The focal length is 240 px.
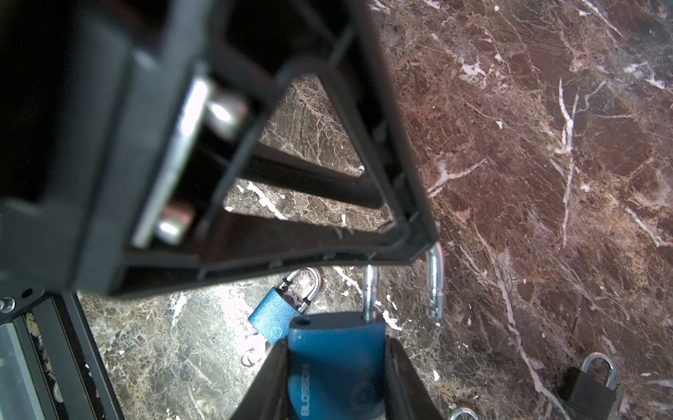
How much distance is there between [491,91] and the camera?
25.4cm

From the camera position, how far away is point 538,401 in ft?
0.676

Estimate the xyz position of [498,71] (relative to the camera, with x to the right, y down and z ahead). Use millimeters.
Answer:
(180, -150, 258)

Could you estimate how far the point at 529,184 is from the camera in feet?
0.778

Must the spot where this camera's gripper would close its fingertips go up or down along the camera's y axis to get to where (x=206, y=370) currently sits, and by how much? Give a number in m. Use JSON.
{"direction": "down", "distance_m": 0.081}

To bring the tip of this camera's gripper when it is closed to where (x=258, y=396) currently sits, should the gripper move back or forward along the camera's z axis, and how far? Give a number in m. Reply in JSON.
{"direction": "back", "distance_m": 0.030}

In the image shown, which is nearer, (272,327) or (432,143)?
(272,327)

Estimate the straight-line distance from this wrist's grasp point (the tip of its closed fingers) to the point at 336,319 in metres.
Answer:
0.014

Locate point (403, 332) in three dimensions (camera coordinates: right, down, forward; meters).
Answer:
(0.064, 0.099, 0.217)

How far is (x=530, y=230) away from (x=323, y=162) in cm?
21.4

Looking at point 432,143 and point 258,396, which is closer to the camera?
point 258,396

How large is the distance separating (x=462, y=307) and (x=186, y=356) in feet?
0.852

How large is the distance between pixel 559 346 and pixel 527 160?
166 millimetres

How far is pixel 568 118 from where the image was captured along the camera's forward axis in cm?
24.8

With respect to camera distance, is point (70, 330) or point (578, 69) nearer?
point (70, 330)

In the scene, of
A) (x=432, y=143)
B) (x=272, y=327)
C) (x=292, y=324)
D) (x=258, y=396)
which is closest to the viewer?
(x=258, y=396)

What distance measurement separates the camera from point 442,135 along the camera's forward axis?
0.248 m

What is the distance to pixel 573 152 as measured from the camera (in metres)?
0.242

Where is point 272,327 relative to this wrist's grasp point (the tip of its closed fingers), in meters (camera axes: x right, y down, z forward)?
(-0.053, 0.040, 0.114)

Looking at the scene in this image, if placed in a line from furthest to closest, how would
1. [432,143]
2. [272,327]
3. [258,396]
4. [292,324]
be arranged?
1. [432,143]
2. [272,327]
3. [292,324]
4. [258,396]

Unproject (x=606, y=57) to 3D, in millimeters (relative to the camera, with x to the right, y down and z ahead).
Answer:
(297, -165, 257)

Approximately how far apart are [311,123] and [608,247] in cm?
31.3

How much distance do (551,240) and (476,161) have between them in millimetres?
100

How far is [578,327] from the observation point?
0.215m

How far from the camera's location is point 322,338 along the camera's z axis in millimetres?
83

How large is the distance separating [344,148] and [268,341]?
18.7 centimetres

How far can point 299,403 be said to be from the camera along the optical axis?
0.081 metres
